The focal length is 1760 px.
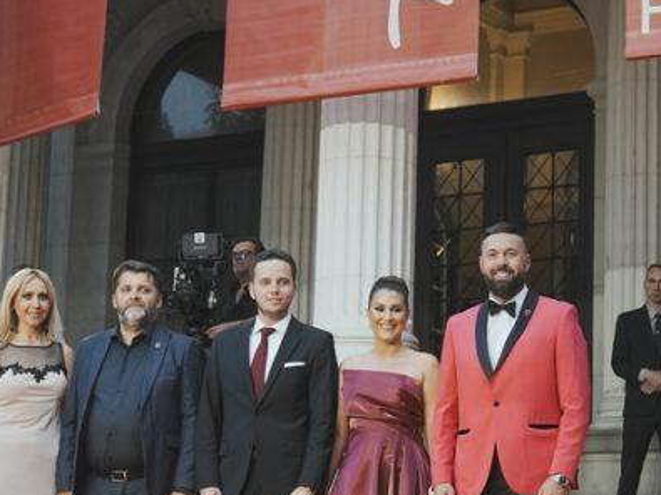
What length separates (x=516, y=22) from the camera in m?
16.5

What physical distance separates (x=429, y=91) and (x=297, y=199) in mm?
1637

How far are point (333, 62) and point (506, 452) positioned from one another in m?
3.35

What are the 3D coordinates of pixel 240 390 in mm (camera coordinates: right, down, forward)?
(-385, 611, 7535)

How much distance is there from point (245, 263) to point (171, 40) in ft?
29.3

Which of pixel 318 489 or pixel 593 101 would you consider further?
pixel 593 101

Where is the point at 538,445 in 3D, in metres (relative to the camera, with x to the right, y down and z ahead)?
(0.81, 0.77, 6.82)

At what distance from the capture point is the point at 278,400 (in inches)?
294

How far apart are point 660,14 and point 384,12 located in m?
1.58

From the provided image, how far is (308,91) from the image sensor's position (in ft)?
31.7

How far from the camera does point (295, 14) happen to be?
32.2 ft

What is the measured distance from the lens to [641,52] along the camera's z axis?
339 inches

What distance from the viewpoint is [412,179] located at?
1105 cm

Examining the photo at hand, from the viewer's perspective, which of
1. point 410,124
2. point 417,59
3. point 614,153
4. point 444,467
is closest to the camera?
point 444,467

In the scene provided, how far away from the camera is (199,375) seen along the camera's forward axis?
7727 mm

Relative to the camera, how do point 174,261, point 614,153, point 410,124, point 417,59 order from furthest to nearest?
point 174,261, point 614,153, point 410,124, point 417,59

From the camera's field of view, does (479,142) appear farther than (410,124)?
Yes

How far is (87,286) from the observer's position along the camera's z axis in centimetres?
1834

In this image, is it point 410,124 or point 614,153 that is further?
point 614,153

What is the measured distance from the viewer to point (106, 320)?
18.0m

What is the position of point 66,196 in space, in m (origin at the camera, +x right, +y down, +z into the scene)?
(-2.75, -0.53, 18.51)

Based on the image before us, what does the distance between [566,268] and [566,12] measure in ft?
8.10

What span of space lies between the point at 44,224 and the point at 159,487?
35.6ft
